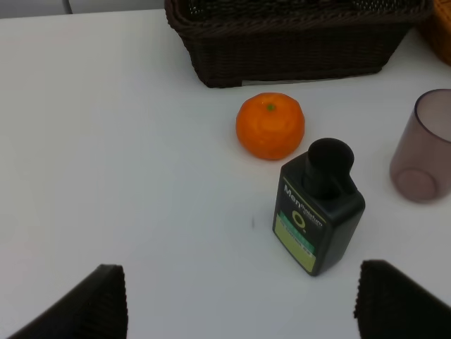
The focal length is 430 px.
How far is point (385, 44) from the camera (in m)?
0.504
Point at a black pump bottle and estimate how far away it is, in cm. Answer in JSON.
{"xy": [317, 212], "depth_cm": 31.8}
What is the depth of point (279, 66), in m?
0.517
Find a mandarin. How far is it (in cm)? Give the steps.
Pixel: (269, 125)
Edge pixels: (236, 126), (304, 126)
Apparent size = 304 - 236 = 68 px
True size ≈ 7.2 cm
Depth = focal length * true size / apparent size = 430 * 7.2 / 68 = 45.5 cm
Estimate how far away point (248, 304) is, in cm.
37.1
